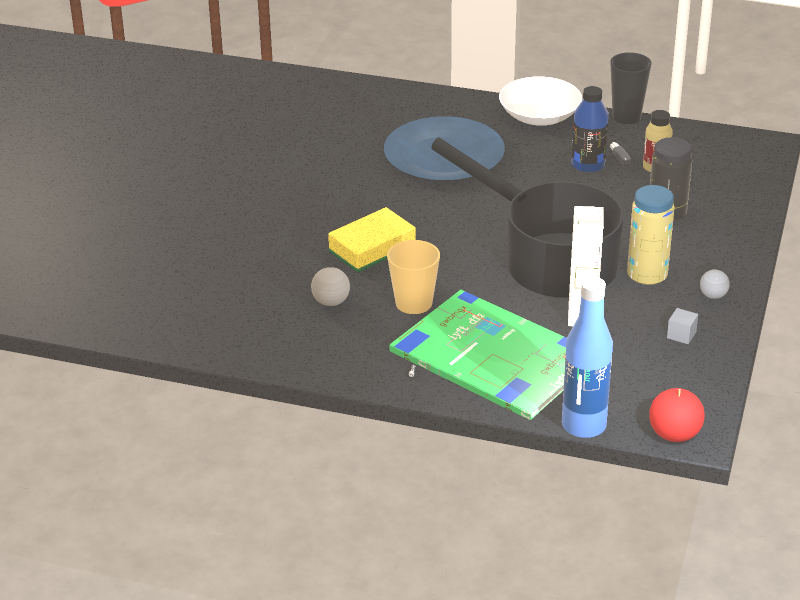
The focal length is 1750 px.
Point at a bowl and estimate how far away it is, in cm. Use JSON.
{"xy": [540, 100], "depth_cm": 302.2}
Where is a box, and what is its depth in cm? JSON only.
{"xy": [584, 253], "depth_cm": 244.0}
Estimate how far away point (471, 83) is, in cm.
429.7
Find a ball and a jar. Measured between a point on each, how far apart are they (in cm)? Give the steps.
Ball: pixel (714, 284), depth ~ 254.0 cm
Jar: pixel (673, 171), depth ~ 266.7 cm
Difference across the image ~ 17.8 cm
Depth difference = 266.7 - 254.0 = 12.7 cm
Total distance = sqrt(difference across the image**2 + depth difference**2) = sqrt(17.8**2 + 12.7**2) = 21.9 cm
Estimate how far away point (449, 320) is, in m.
2.514
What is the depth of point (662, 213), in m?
2.521
